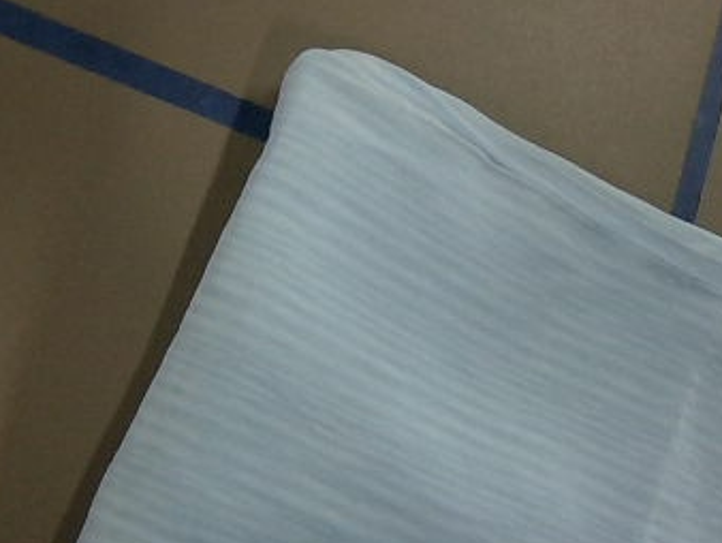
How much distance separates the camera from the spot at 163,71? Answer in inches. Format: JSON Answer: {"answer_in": 11.5}
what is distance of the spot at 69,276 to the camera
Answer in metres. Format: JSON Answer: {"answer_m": 0.282}
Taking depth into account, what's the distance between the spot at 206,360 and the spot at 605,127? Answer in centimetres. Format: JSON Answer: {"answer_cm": 15.4}
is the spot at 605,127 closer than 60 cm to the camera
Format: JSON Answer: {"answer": true}
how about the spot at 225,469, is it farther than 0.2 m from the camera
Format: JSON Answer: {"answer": true}
